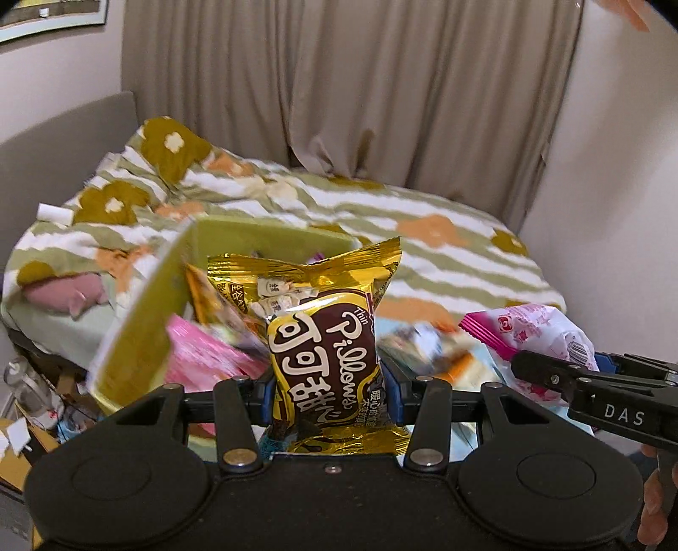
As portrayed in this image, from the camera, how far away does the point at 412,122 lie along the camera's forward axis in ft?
4.07

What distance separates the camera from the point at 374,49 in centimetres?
100.9

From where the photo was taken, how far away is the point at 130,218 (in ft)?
2.73

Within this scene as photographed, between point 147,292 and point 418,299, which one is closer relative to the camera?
point 147,292

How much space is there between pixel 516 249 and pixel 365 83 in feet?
3.09

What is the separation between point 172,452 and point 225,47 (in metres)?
1.58

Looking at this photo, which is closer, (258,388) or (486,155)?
(258,388)

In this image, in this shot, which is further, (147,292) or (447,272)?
(447,272)

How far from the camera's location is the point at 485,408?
0.273 feet

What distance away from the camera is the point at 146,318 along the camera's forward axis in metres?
0.31

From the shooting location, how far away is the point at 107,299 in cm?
67.4

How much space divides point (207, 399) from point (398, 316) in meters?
0.72

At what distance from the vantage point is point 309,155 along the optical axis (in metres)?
1.28

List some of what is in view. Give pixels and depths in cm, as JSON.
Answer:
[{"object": "bed", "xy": [445, 212], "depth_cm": 120.4}, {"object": "green box", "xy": [140, 322], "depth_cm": 29.9}, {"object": "gold bag", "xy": [314, 322], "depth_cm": 11.6}]

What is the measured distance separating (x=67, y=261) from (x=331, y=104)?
1.17 metres

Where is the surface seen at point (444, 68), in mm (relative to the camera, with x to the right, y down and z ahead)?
(499, -1019, 1087)

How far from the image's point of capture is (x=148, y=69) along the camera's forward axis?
3.460 feet

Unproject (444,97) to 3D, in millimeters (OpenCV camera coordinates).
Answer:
(505, -899, 1169)
